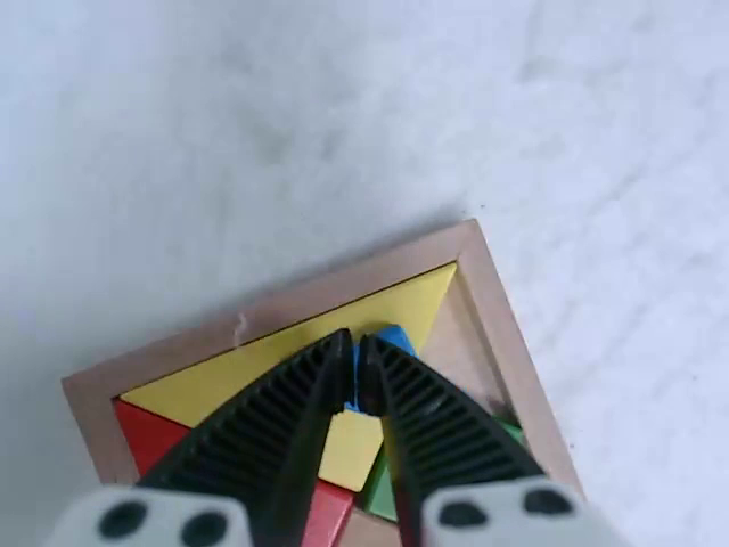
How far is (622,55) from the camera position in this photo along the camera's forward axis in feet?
0.527

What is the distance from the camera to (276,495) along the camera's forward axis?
3.16 inches

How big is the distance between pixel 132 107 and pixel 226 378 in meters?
0.077

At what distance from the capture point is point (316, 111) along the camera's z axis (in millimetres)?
147

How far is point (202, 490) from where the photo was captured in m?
0.080

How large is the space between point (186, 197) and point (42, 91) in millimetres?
46

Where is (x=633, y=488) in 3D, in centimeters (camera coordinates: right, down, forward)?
(8.1, 6.8, 16.3)

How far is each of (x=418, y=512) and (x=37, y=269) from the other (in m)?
0.119

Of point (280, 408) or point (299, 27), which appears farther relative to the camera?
point (299, 27)

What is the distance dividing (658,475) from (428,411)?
0.110m

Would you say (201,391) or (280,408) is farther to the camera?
(201,391)

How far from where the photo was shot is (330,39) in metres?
0.147

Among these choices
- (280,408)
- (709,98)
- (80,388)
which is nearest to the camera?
(280,408)

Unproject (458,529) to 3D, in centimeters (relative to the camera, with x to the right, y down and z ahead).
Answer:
(1.1, 3.5, 7.1)

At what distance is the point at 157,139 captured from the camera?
14.1 centimetres

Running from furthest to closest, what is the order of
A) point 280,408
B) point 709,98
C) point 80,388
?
point 709,98
point 80,388
point 280,408

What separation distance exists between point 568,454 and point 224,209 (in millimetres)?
122

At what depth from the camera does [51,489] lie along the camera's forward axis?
13.7cm

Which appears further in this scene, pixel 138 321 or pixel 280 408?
pixel 138 321

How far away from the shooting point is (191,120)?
0.142 m

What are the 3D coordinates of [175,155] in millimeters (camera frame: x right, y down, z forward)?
(-55, -32, 141)

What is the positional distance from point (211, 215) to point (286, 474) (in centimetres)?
8.2

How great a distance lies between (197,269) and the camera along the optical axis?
0.142 metres
